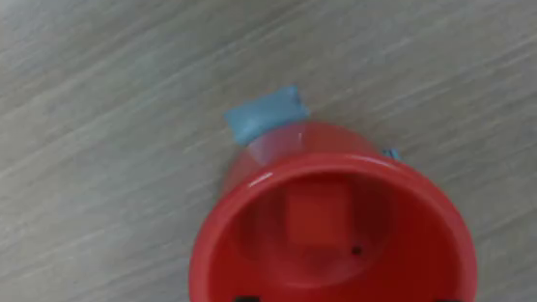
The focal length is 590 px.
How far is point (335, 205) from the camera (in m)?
0.263
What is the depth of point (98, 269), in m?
0.281
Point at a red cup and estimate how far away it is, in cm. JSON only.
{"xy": [323, 227], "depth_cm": 26.6}
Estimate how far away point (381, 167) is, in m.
0.185
